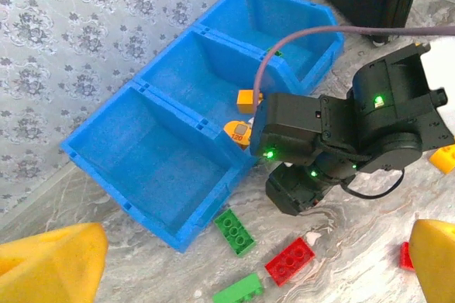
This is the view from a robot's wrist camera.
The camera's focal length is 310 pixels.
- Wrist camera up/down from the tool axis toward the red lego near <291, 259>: down
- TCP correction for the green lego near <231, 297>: left: 3.0 cm, down: 29.4 cm
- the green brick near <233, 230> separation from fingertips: 37.9 cm
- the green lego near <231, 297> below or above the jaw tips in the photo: below
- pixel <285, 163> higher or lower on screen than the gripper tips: higher
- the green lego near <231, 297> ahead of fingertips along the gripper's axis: 18.3 cm
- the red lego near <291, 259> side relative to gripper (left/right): right
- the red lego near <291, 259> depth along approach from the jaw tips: 22.4 cm
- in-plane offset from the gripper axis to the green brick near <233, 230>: left: 3.1 cm, down: 26.4 cm
